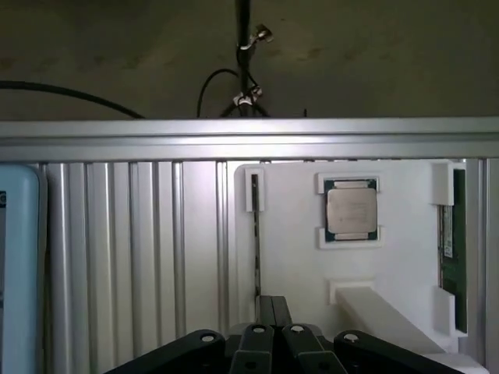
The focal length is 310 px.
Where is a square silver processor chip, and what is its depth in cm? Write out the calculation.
Position in the image: (352, 206)
Opposite edges: (327, 211), (376, 211)
Apparent size = 376 - 327 = 49 px
True size: about 4.2 cm
Depth = focal length * true size / apparent size = 310 * 4.2 / 49 = 26.6 cm
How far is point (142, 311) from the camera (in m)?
0.277
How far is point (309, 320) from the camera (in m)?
0.272
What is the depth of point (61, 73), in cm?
113.1
